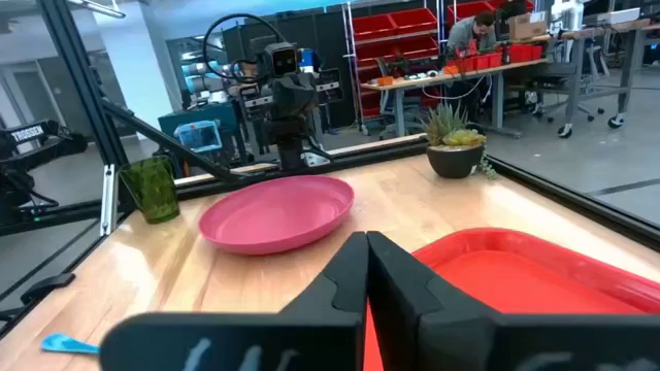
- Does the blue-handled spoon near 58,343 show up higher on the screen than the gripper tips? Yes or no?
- no
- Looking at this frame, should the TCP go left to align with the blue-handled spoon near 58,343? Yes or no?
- yes
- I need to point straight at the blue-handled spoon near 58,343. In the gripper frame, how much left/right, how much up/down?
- 302 mm to the left / 224 mm down
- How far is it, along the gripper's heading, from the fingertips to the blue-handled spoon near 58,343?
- 171 mm
